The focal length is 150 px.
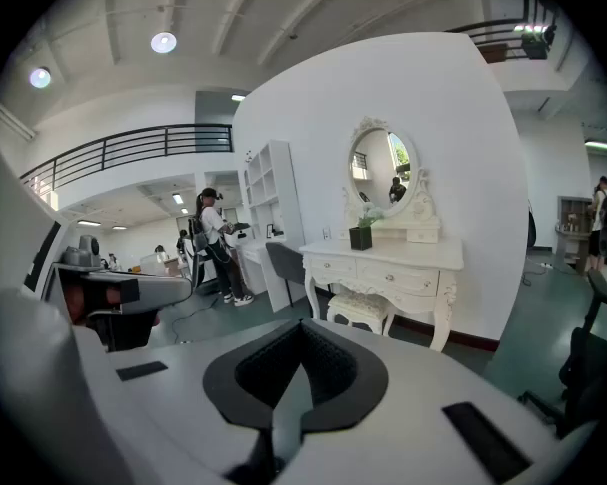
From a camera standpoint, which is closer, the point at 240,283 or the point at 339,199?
the point at 339,199

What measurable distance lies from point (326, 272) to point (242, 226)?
2109mm

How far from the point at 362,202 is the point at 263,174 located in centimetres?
125.7

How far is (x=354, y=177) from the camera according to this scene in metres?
1.098

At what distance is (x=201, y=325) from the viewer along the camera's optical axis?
59.83 inches

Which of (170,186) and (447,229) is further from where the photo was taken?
(170,186)

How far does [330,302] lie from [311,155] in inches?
52.21

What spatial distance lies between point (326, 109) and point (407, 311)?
5.155ft

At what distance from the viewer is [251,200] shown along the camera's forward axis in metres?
2.166

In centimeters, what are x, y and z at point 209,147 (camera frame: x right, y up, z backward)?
(-214.9, 217.4, -283.5)

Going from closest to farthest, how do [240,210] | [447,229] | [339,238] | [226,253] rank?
[447,229] < [339,238] < [226,253] < [240,210]

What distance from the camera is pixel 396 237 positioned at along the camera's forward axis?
2.825 ft

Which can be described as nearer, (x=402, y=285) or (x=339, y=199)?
(x=402, y=285)

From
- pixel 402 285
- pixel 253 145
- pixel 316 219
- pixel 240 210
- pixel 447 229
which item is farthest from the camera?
pixel 240 210

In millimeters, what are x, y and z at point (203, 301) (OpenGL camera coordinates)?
(-1638, -959, -2136)

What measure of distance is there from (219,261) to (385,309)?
1.888 meters

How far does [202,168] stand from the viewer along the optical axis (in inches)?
110.06

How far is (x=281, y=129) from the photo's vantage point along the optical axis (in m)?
1.635

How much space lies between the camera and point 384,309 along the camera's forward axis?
0.778 meters

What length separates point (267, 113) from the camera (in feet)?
5.812

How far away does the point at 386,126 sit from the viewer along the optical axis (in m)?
0.757

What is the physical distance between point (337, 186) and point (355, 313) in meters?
0.984

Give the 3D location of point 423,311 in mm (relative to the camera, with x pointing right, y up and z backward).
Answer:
(505, -290, -504)
